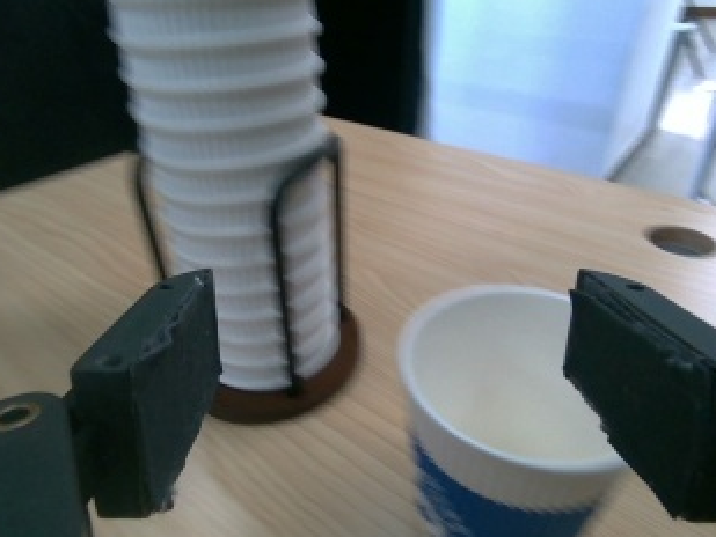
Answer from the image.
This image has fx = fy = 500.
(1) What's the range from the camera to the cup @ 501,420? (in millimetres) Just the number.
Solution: 195
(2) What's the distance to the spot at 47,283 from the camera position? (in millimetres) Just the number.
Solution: 366
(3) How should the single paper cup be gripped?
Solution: Gently, to avoid crushing it
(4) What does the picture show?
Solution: Two dark gripper fingers are around a white and blue cup on a wooden table, with a stack of white cups in a wire holder beside it.
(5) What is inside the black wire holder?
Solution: A stack of white cups
